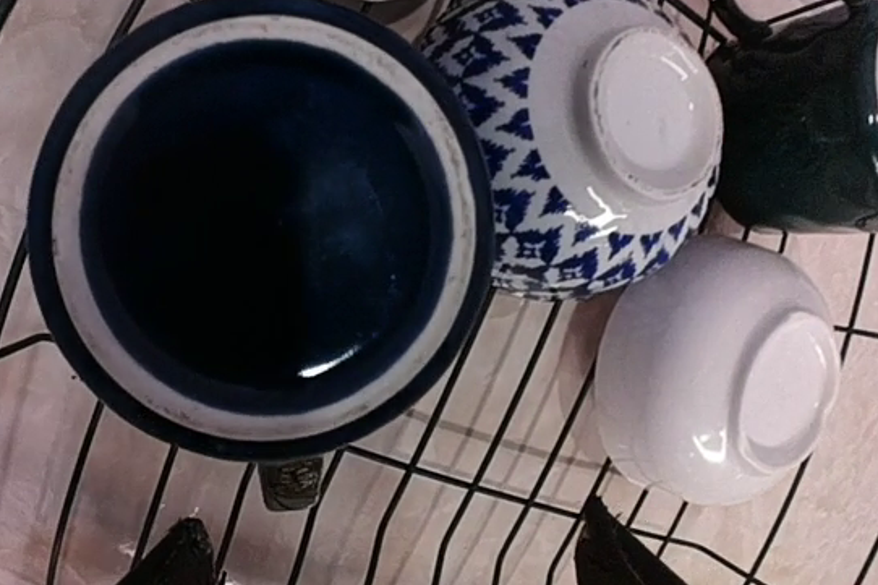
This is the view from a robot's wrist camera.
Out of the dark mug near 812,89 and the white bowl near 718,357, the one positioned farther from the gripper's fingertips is the dark mug.
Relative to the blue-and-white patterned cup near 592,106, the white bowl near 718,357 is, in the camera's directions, 0.056 meters to the right, 0.070 meters down and 0.029 meters forward.
